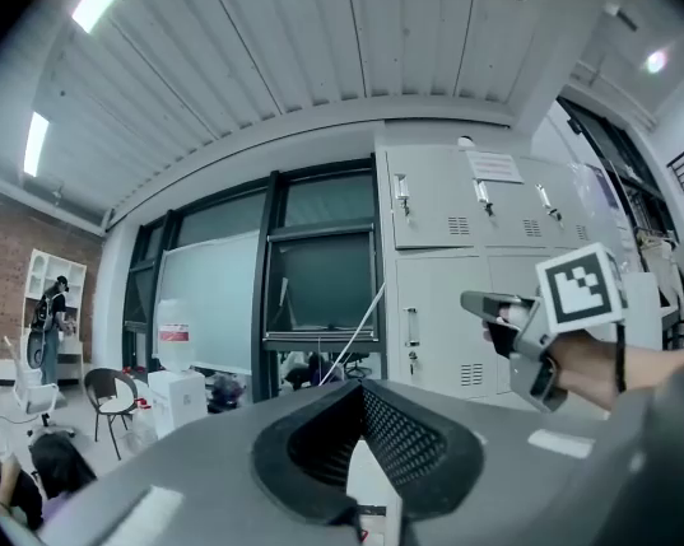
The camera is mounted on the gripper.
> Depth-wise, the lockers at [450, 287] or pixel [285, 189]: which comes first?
The lockers at [450, 287].
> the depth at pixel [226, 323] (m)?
It's roughly 1.533 m from the lens.
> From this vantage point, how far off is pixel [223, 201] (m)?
That's 1.982 m.
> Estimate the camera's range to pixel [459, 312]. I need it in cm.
Depth: 47.8 cm.
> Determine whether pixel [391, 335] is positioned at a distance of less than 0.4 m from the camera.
No
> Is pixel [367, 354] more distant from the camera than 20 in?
Yes
